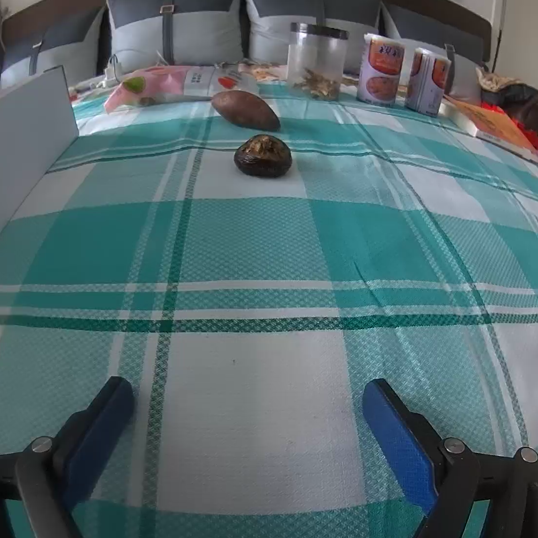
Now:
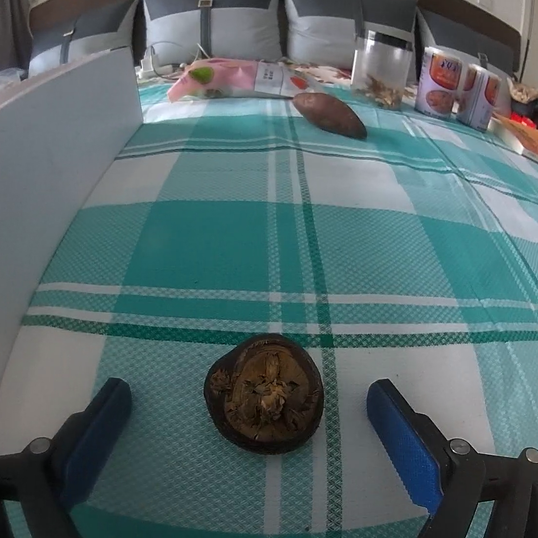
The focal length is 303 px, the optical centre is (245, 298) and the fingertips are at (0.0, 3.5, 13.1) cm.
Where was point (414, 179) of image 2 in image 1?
[321, 164]
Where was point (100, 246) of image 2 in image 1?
[15, 253]
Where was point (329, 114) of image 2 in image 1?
[241, 110]
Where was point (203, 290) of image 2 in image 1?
[76, 284]
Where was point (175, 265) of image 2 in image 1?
[62, 265]
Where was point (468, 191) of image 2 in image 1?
[387, 172]
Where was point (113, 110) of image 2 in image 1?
[46, 129]
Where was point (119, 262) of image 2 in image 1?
[23, 265]
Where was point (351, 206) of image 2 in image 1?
[234, 197]
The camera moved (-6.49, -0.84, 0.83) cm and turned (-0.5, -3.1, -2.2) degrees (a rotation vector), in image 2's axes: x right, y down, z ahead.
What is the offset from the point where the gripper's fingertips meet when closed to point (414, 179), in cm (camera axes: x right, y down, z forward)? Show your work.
Same point in image 1: (321, 164)
Lens distortion: too large to triangulate
Depth by eye ≈ 21.2 cm
Right of the camera ≈ 14.3 cm
Down from the camera ≈ -10.0 cm
Offset = (right, down, depth) - fingertips = (14.3, -10.0, 21.2) - (0.0, 3.5, 13.1) = (14.3, -13.5, 8.1) cm
Is that point where the fingertips would close? no
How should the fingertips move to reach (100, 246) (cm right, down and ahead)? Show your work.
Same point in image 1: (15, 253)
Lens distortion: too large to triangulate
Depth by eye ≈ 16.7 cm
Right of the camera ≈ -8.8 cm
Down from the camera ≈ -3.2 cm
Offset = (right, down, depth) - fingertips = (-8.8, -3.2, 16.7) - (0.0, 3.5, 13.1) = (-8.8, -6.7, 3.6) cm
Is that point where the fingertips would close? no
